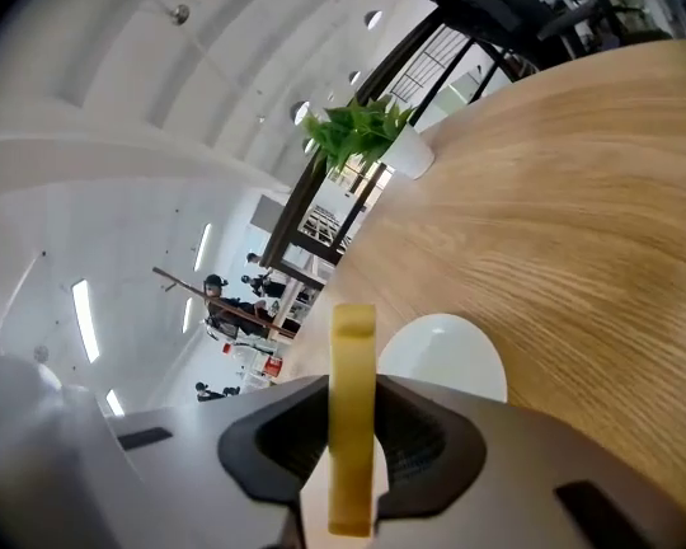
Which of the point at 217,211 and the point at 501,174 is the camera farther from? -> The point at 217,211
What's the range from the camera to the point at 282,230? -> 73.3 cm
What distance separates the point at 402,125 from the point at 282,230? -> 55.4 cm
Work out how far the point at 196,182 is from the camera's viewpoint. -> 357.2 cm
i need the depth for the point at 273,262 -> 77.8 cm
